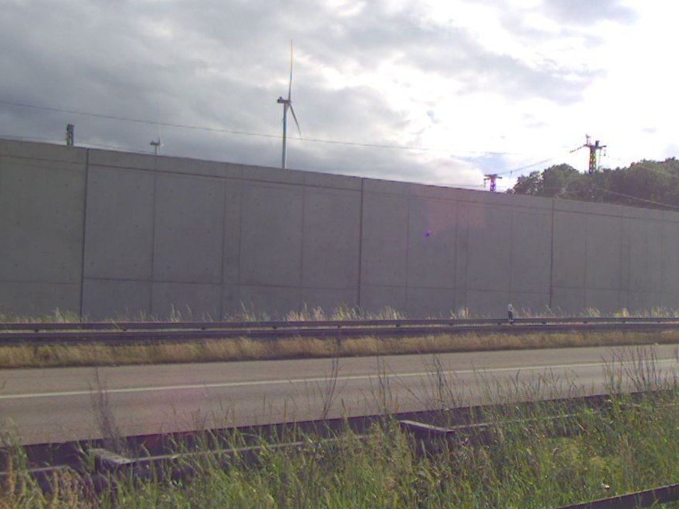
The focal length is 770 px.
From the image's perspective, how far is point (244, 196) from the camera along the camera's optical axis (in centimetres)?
2646

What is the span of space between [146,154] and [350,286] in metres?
8.67

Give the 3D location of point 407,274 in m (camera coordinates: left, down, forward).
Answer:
(-2.66, 0.76, 29.90)

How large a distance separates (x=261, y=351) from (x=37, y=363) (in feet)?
18.1

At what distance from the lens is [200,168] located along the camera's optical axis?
25.7m

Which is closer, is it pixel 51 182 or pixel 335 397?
pixel 335 397

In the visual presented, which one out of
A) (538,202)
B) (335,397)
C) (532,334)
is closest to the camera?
(335,397)

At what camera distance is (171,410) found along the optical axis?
31.4ft

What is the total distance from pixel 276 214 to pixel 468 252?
884 centimetres

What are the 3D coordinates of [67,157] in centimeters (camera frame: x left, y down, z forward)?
(825, -280, 2353)

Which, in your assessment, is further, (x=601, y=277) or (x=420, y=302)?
(x=601, y=277)

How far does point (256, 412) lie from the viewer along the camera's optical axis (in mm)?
9569

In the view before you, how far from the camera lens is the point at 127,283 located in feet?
79.9

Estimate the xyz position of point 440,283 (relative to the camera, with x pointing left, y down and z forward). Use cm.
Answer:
(-404, 111, 3072)

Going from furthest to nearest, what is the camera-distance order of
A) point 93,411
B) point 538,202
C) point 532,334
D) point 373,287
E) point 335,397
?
1. point 538,202
2. point 373,287
3. point 532,334
4. point 335,397
5. point 93,411

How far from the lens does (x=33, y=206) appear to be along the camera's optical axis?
905 inches

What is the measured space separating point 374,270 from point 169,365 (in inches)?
560

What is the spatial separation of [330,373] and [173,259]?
12.3m

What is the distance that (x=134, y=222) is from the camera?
966 inches

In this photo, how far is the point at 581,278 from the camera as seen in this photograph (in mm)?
34946

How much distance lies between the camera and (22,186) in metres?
22.8

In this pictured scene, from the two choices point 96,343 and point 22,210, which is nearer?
point 96,343

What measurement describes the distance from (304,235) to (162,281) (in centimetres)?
544
